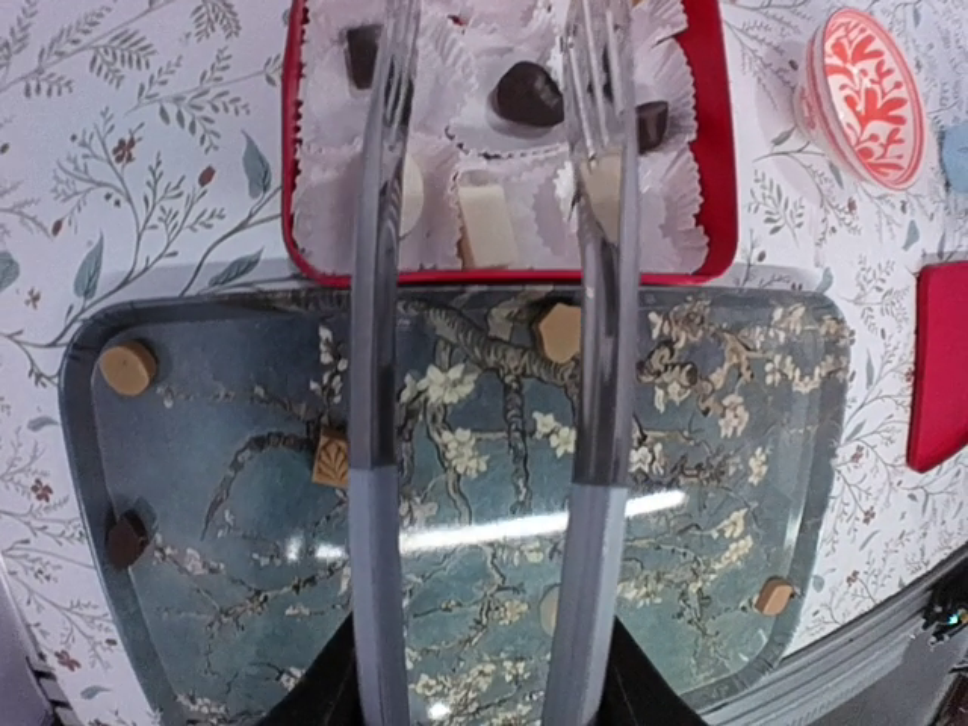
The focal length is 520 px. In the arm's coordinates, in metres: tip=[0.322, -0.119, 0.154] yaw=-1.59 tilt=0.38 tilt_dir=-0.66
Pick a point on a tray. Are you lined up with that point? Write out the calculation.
Tray: at (704, 46)
Spot straight below the gripper: (408, 425)
Error right in the picture ≈ 0.136 m
Error up in the picture ≈ 0.182 m
Picture right, in the arm's axes = (cos(yaw), sin(yaw)) = (cos(-1.59), sin(-1.59)) = (-0.019, -1.000)
Picture up, in the arm's axes = (-sin(yaw), cos(yaw)) = (1.000, -0.019)
Move = error right · picture right + error up · picture up = 0.136 · (-0.019, -1.000) + 0.182 · (1.000, -0.019) = (0.179, -0.139) m
Goal = tip + move = (0.322, -0.119) + (0.179, -0.139) = (0.501, -0.258) m
Length of the move = √(0.179² + (-0.139)²) = 0.227 m
Lined up (within 0.02 m)? 0.227 ≥ 0.02, so no
